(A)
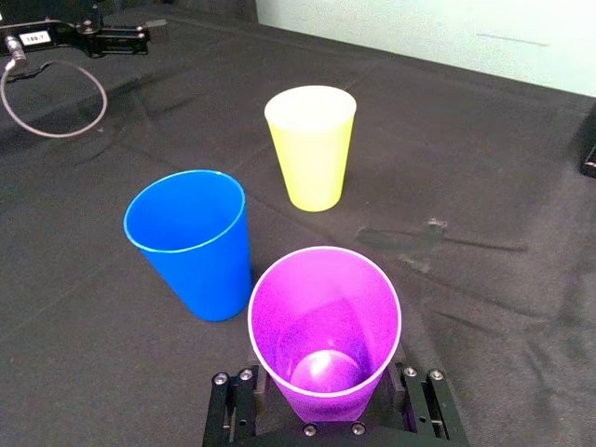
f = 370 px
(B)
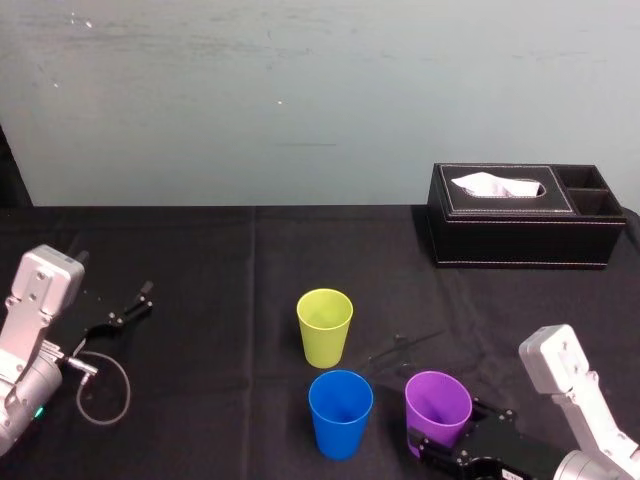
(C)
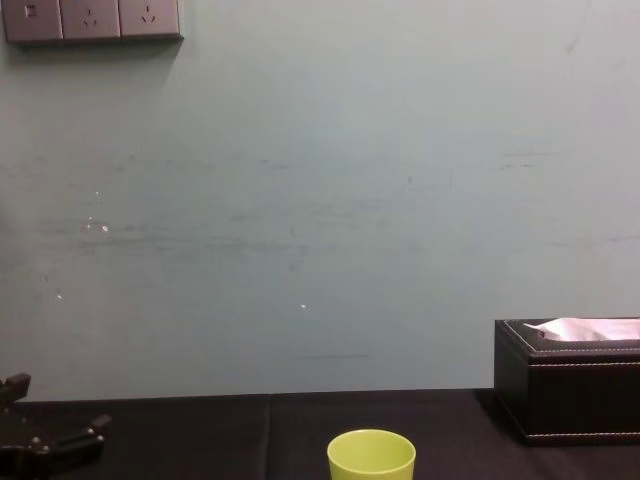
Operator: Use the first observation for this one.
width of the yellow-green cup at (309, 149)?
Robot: roughly 2.2 inches
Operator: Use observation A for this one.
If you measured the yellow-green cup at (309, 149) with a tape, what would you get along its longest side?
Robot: roughly 3.7 inches
